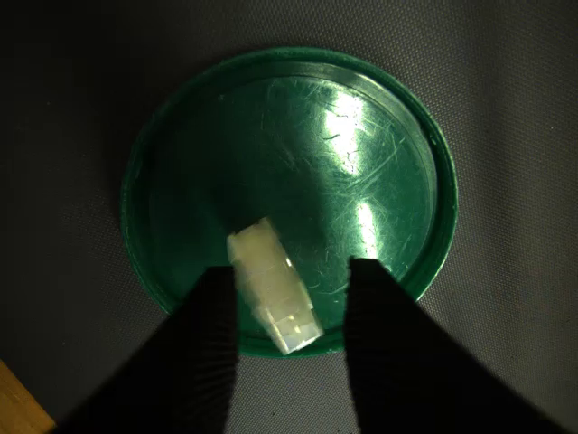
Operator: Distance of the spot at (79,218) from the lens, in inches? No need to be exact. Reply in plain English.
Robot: Depth: 6 inches.
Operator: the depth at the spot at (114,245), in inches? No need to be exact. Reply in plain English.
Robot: 6 inches.
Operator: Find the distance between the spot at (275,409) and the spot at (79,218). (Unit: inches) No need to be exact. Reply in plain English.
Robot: roughly 3 inches
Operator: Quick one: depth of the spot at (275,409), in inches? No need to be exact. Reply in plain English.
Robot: About 7 inches.
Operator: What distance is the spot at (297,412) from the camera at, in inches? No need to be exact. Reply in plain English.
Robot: About 7 inches from the camera.
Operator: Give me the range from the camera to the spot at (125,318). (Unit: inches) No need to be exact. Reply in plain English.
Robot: Its depth is about 7 inches.
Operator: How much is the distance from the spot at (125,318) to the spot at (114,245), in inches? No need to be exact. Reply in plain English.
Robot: roughly 1 inch
